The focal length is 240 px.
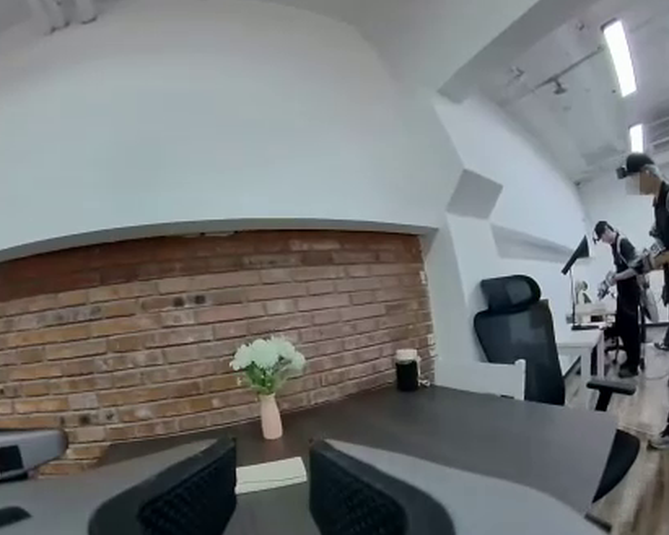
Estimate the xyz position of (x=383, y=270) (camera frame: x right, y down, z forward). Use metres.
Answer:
(0.221, 0.012, 1.149)

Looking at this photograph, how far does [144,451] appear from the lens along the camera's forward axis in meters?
0.431

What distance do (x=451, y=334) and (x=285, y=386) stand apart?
0.819 meters

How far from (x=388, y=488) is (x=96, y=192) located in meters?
0.919

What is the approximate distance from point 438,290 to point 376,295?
351mm

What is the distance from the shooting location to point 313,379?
0.852m

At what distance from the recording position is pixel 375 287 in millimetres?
1103

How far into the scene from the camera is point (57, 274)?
1.658 feet

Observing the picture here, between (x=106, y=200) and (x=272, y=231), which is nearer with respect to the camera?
(x=106, y=200)

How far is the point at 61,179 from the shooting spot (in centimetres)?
48.2

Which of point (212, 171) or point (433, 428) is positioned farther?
point (212, 171)

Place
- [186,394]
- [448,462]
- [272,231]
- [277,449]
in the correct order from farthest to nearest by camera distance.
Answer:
[272,231] > [186,394] > [277,449] > [448,462]

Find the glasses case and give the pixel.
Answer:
(271, 474)

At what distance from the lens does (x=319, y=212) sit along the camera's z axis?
88.7cm

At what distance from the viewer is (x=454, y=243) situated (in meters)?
1.172

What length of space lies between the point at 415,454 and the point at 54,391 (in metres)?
1.080

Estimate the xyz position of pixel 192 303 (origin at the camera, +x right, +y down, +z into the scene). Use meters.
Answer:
(-0.463, 0.106, 0.717)

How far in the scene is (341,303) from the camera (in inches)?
39.18
